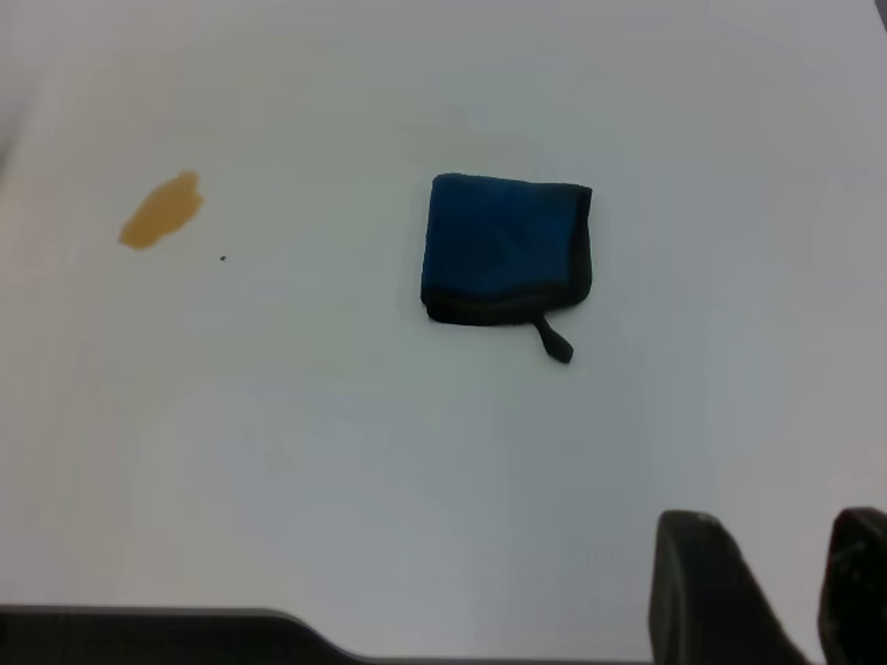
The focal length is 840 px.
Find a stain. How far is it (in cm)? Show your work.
Position in the image: (173, 201)
Opposite edges: (130, 246), (199, 177)
Span in pixels = √((199 - 130)² + (246 - 177)²) = 98 px
Physical span ≈ 7.5 cm
Distance = focal length × physical span / span in pixels = 840 × 7.5 / 98 = 64.3 cm
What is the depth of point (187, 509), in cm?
50.5
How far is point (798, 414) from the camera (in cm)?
52.7
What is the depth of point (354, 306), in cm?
57.9
